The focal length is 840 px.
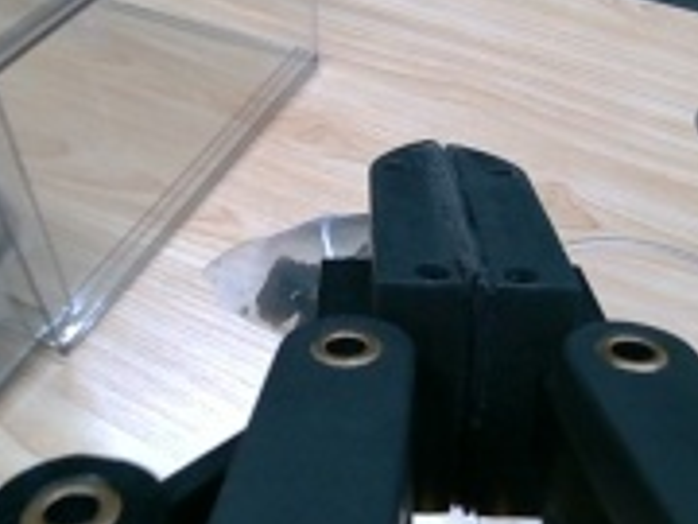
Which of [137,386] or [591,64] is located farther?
[591,64]

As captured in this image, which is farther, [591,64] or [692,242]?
[591,64]

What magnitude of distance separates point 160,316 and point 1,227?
7.1 cm

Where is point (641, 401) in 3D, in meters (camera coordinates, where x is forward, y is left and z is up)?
(0.069, -0.024, -0.011)

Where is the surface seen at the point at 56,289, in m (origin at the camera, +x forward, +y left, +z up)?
(0.276, 0.095, -0.008)

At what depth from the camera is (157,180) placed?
30.5 cm

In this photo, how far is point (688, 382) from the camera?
7.1cm

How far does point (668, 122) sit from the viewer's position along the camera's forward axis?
36.8cm

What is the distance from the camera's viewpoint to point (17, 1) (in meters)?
0.419

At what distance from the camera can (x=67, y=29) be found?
0.775ft

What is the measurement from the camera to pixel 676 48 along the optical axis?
0.406 m

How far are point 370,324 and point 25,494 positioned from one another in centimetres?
3.3

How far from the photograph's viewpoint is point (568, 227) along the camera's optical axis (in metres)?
0.327

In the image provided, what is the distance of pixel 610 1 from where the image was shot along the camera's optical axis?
0.436 metres

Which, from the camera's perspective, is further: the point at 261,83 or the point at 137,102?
the point at 261,83

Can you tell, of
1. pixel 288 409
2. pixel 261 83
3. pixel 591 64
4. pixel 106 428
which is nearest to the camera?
pixel 288 409

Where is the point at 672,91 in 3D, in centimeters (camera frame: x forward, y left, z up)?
(38.4, -15.1, 8.0)

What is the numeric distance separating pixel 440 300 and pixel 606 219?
26.3 cm

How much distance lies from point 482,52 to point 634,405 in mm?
360

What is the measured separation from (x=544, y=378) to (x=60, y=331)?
233mm

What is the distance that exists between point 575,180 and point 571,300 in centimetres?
27.4

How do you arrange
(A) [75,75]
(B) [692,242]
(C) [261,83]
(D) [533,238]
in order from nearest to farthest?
(D) [533,238] → (A) [75,75] → (B) [692,242] → (C) [261,83]

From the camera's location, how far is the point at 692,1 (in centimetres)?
167.5
